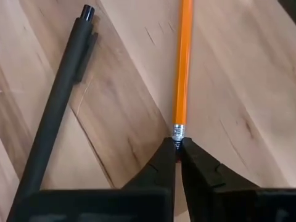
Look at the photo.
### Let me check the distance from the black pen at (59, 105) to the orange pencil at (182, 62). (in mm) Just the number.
61

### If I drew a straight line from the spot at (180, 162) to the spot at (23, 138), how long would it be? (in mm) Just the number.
77

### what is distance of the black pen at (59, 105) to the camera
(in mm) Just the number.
96

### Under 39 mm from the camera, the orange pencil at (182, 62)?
nope

